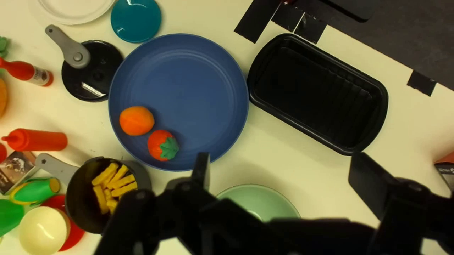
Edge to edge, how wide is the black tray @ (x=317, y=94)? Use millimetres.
155 mm
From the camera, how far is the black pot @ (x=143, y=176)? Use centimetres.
46.1 cm
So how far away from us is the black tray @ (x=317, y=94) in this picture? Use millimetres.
499 mm
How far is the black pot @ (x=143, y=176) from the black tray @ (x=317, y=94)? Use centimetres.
35.8 cm
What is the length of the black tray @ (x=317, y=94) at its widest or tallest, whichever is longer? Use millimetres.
261 mm
